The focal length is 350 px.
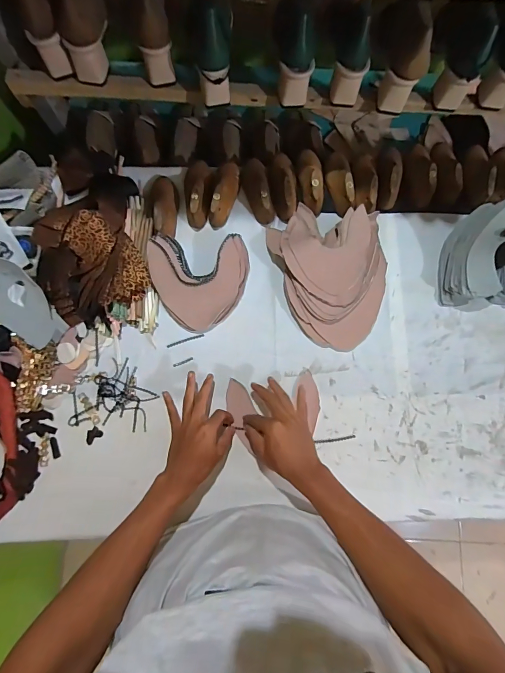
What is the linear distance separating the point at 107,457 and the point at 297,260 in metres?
0.481

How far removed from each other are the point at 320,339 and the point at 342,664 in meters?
0.454

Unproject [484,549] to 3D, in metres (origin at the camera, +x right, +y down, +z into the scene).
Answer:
(0.873, 0.804, 1.309)

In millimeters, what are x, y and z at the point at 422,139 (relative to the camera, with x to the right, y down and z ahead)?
(436, -506, 892)

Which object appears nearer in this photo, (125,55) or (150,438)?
(150,438)

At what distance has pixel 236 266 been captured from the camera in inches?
25.35

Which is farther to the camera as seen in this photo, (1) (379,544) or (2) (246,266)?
(2) (246,266)

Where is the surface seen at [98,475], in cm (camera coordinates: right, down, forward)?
(-26.2, 23.7, 59.0)

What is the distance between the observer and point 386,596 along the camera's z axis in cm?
39.4

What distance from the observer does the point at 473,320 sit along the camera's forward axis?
2.201 feet

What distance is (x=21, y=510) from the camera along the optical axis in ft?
1.894

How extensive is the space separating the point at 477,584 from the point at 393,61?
5.435 ft

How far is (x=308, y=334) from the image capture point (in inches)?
25.40

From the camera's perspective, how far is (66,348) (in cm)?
62.5

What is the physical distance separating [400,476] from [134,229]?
0.657 m

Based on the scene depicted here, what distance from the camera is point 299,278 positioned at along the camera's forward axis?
2.065 feet

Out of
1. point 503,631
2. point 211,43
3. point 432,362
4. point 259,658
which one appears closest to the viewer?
point 259,658

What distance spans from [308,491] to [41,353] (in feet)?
1.656

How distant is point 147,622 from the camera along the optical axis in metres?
0.305

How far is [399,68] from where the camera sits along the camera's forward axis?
1.832ft

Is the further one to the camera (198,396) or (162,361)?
(162,361)

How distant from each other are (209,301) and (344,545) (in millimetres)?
434

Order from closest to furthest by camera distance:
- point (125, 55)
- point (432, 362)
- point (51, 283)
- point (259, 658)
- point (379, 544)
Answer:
point (259, 658)
point (379, 544)
point (51, 283)
point (432, 362)
point (125, 55)
